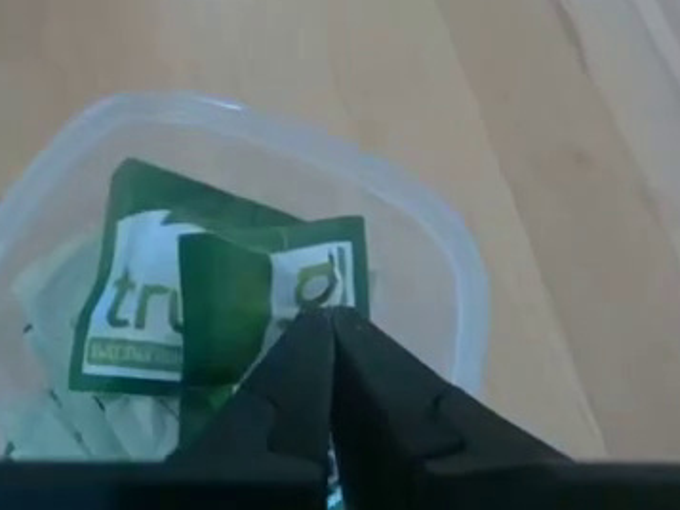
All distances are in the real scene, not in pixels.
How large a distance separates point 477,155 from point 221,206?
10.9 centimetres

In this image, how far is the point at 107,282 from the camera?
10.6 cm

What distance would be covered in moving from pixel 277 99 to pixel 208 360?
11.2cm

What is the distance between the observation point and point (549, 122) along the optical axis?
21.5 cm

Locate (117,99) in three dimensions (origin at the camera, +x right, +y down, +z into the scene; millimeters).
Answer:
(-68, -47, 179)

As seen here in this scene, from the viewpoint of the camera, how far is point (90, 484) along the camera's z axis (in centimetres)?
3.2

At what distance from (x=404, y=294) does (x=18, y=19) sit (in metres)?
0.148

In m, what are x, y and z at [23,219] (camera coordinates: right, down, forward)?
(-0.085, -0.009, 0.155)

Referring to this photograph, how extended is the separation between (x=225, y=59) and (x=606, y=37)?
0.146 m

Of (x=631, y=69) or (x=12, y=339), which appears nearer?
(x=12, y=339)

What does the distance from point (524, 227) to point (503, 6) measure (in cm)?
9.6

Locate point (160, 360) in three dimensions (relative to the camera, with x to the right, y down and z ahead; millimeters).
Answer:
(-31, 18, 103)

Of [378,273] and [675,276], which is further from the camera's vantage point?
[675,276]

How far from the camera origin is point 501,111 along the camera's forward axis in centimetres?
21.2

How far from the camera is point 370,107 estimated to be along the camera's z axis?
0.200 meters

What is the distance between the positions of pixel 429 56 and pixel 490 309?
0.308ft

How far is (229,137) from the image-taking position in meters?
0.182

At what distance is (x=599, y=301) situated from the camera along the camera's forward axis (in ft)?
0.614

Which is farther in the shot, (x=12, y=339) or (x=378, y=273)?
(x=378, y=273)

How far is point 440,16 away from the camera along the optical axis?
227 millimetres

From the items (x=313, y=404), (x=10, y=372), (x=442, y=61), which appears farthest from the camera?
(x=442, y=61)

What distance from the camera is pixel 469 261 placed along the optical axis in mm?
183

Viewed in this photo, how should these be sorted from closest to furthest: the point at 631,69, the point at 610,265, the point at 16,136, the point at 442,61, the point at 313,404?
the point at 313,404
the point at 16,136
the point at 610,265
the point at 442,61
the point at 631,69
